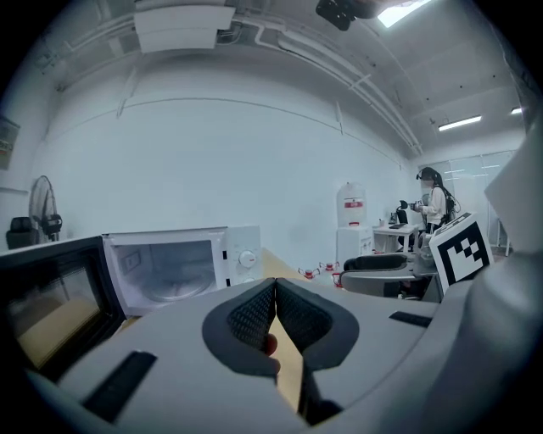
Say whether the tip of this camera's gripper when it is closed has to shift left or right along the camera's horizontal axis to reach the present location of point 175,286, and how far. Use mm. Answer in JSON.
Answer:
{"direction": "left", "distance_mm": 334}

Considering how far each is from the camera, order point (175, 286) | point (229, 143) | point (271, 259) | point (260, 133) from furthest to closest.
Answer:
point (260, 133) → point (229, 143) → point (271, 259) → point (175, 286)

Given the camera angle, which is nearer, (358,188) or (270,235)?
(270,235)

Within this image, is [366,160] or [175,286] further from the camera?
[366,160]

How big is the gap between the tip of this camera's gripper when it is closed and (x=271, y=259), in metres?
0.699

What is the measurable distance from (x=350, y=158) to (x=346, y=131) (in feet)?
1.471

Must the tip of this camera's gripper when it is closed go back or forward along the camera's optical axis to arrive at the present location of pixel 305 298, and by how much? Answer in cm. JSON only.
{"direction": "back", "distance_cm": 3.6}

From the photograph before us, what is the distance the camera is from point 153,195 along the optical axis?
0.748 metres

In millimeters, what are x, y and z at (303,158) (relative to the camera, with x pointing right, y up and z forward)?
(321, 601, 1225)

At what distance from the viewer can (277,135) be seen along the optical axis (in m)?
1.120

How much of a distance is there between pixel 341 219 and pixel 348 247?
330 millimetres

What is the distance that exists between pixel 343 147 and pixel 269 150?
1.111m

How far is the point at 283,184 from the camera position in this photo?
3.747 feet

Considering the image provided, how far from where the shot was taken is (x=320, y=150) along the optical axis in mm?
1318

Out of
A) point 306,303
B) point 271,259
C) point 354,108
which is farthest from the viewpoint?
point 354,108

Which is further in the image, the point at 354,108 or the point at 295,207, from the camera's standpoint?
the point at 354,108

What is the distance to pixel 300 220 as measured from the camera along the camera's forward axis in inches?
47.53

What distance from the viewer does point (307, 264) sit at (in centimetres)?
124.4

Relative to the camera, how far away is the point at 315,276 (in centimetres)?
100.4

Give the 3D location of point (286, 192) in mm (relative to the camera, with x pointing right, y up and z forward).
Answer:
(131, 218, 1150)

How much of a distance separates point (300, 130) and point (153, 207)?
1546mm

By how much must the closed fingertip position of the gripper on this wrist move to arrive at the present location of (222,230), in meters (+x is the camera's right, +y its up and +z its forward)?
(-0.130, 0.018, 0.196)

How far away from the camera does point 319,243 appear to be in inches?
51.16

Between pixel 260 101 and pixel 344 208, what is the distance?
4.746 feet

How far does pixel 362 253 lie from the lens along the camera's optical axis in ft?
3.751

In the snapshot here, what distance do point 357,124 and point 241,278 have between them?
2.728 meters

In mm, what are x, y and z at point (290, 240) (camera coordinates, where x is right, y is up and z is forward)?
(172, -220, 1164)
